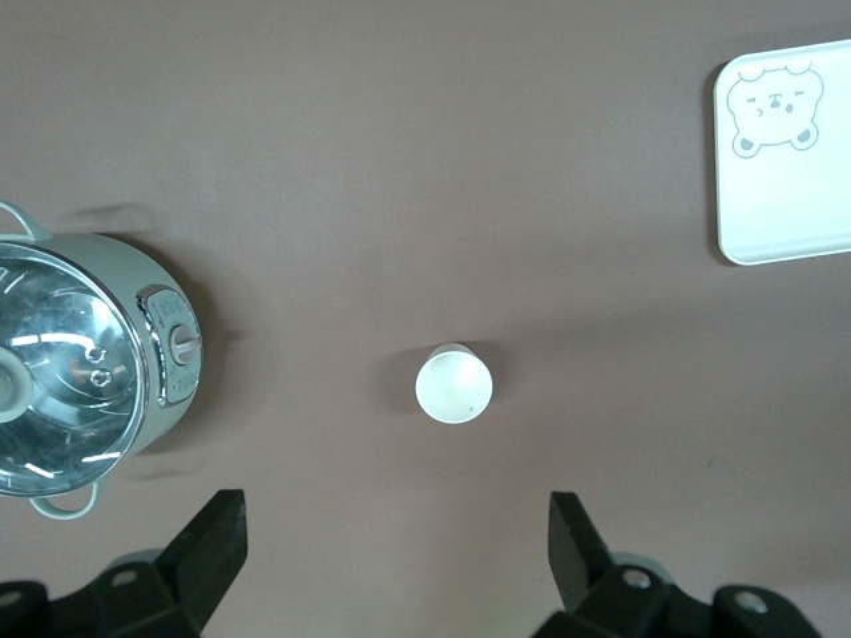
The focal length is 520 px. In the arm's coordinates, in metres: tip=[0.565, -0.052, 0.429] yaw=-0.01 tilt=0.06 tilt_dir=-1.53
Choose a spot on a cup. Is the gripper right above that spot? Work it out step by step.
Cup: at (454, 382)
Going straight down, the gripper lands at: (419, 321)
Gap right in the picture: about 0.036 m
Gap up in the picture: about -0.051 m
Picture right, in the arm's axes = (cos(yaw), sin(yaw)) = (cos(-0.01), sin(-0.01)) = (1.000, -0.010)
Picture up, in the arm's axes = (-sin(yaw), cos(yaw)) = (0.010, 1.000)
Move = gap right * picture right + gap up * picture up = 0.036 * (1.000, -0.010) + (-0.051) * (0.010, 1.000) = (0.035, -0.051) m
New position = tip + move = (0.565, -0.052) + (0.035, -0.051) = (0.600, -0.103) m
Distance to move = sqrt(0.035^2 + (-0.051)^2) = 0.062 m
Lined up (within 0.02 m)? 0.062 >= 0.02, so no
